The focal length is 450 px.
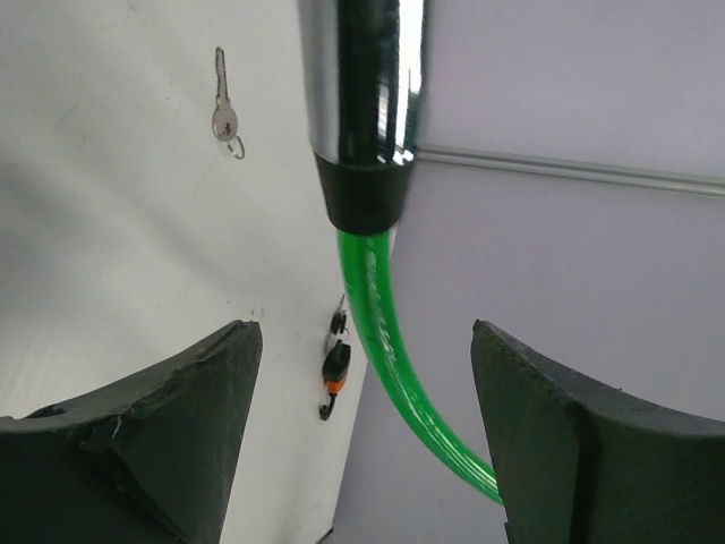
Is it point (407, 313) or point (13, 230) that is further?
point (407, 313)

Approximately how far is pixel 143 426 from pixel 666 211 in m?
0.994

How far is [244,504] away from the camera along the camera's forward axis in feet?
1.109

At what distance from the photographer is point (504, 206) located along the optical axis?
88.5 cm

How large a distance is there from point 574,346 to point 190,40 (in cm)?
78.2

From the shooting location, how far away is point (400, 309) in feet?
2.774

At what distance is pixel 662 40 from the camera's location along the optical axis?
1.919 ft

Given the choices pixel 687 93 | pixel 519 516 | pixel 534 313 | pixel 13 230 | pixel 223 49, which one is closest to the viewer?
pixel 519 516

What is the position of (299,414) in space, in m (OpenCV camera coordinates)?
(-0.063, 0.136, 0.439)

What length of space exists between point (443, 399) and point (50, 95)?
74.8 centimetres

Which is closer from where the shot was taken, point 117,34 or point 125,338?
point 117,34

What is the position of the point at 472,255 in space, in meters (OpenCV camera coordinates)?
(0.213, -0.041, 0.863)

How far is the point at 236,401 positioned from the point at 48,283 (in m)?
0.078

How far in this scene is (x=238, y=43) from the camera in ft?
0.751

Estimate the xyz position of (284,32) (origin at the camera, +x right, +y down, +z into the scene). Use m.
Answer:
(-0.049, -0.153, 0.276)

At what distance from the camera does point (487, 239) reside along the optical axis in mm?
869

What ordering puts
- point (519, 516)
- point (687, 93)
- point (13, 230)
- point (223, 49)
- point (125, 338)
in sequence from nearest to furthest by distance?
1. point (519, 516)
2. point (13, 230)
3. point (125, 338)
4. point (223, 49)
5. point (687, 93)

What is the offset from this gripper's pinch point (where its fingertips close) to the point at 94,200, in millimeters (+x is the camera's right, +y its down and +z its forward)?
(-96, -45, 8)

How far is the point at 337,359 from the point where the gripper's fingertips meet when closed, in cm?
35.6

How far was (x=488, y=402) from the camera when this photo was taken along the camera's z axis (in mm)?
125

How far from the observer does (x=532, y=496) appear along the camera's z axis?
3.62 inches

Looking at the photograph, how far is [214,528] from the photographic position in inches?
4.29

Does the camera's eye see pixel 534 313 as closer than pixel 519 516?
No

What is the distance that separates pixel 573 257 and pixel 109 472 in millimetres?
889

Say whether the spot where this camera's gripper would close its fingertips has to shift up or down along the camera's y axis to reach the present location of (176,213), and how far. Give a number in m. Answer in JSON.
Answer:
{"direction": "up", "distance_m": 0.047}

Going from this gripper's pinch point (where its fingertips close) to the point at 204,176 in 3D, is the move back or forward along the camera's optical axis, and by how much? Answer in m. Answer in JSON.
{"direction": "forward", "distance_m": 0.070}

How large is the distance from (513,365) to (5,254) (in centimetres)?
14.5
